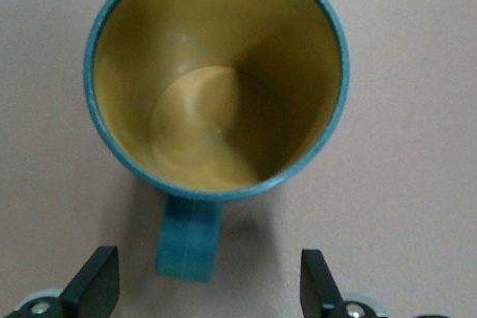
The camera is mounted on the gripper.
A laser rangefinder at the camera fires one pulse that strikes both the handle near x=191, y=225 and the cup. Does the reflection off the handle come back earlier?
Yes
Would a stick that only spans the distance from the camera to the cup be long enough to touch the handle from the camera?
Yes
